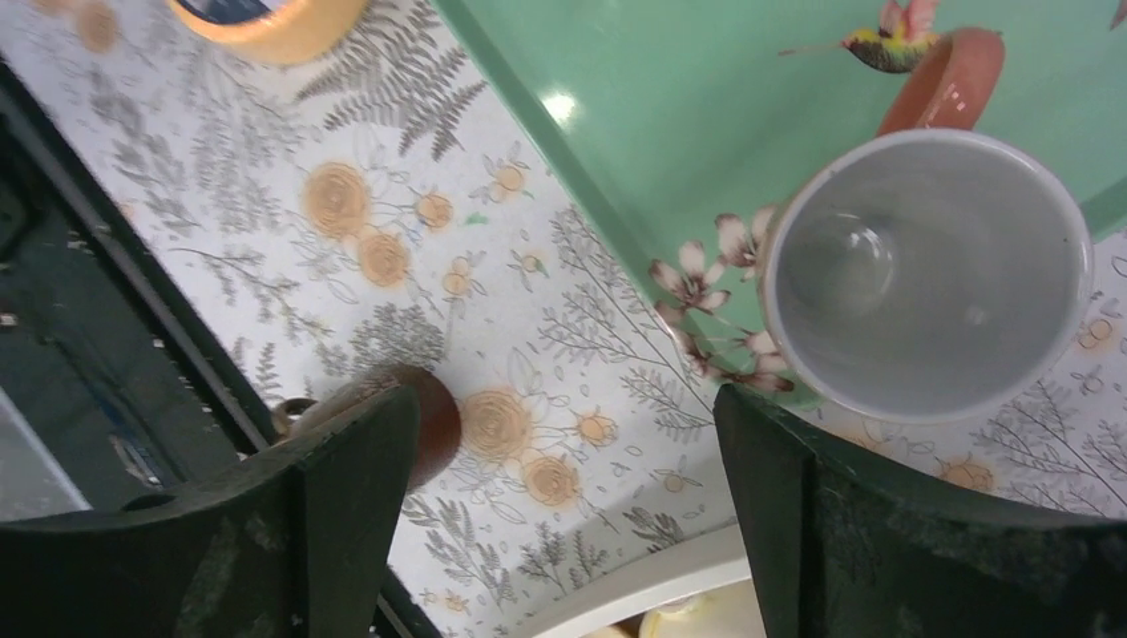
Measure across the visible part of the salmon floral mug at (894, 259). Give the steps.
Physical span ≈ 8.1 cm
Edge pixels: (823, 171), (1007, 399)
Apparent span = √((1007 - 823)² + (399 - 171)²) = 293 px
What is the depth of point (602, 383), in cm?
29.1
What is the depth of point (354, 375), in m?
0.320
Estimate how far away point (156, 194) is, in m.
0.330
